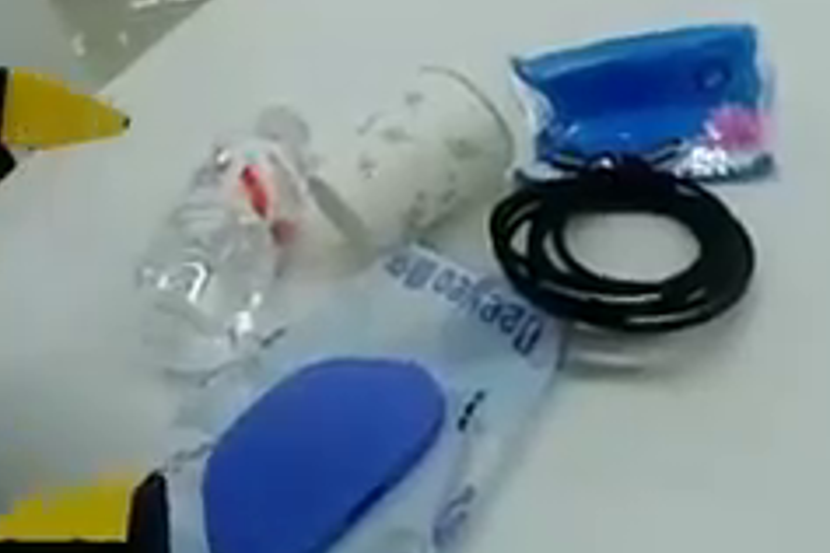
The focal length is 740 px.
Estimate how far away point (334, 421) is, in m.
0.270
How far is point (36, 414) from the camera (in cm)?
31.3
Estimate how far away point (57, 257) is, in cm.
42.6
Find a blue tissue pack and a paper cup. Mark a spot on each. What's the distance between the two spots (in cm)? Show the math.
Blue tissue pack: at (674, 99), depth: about 37.0 cm
Paper cup: at (425, 159), depth: about 33.6 cm
Gap across the image: about 12.6 cm
Depth gap = 37.0 - 33.6 = 3.4 cm
Total distance = sqrt(gap across the image^2 + depth gap^2) = sqrt(12.6^2 + 3.4^2) = 13.1 cm
